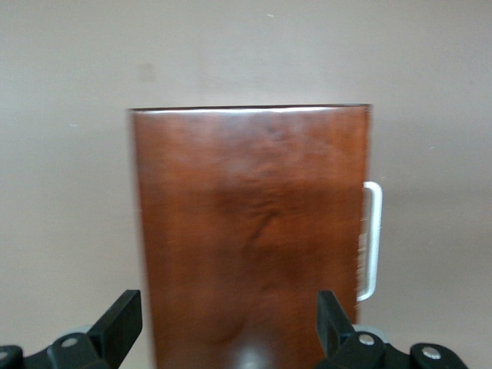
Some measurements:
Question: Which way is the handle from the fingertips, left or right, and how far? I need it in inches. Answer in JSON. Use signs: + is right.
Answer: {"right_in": 7.4}

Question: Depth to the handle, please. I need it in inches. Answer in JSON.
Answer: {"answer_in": 16.5}

